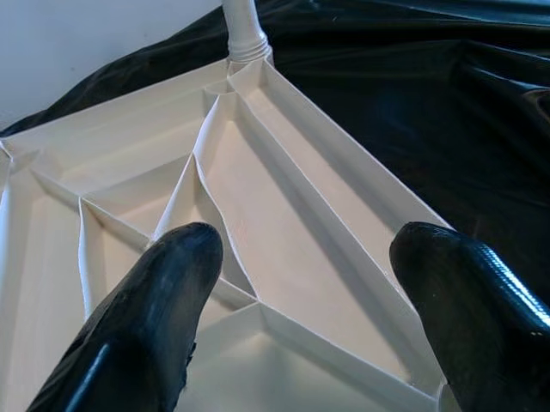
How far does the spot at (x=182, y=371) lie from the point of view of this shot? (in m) 0.075 metres.
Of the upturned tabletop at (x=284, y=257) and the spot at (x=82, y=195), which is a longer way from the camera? The spot at (x=82, y=195).
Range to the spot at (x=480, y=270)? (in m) 0.067 metres.
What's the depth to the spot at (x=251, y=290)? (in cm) 18.8 centimetres.
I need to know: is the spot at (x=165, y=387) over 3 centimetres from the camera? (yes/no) Yes.
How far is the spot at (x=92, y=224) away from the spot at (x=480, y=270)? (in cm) 23.2 centimetres.
